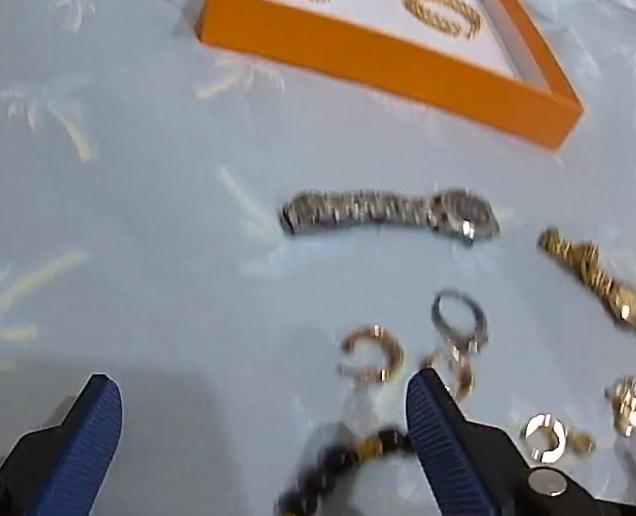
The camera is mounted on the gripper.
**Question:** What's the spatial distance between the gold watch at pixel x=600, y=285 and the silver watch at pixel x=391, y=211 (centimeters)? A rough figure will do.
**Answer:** About 10 centimeters.

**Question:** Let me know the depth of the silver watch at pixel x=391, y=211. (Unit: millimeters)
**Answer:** About 193 millimeters.

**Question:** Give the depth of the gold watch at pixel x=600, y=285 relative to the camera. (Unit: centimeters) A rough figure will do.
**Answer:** About 21 centimeters.

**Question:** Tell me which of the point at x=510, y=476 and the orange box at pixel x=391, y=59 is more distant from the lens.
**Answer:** The orange box at pixel x=391, y=59.

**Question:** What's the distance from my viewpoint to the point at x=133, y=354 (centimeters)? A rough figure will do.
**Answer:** About 13 centimeters.

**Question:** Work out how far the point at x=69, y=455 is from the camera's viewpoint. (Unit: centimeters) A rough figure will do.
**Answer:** About 8 centimeters.

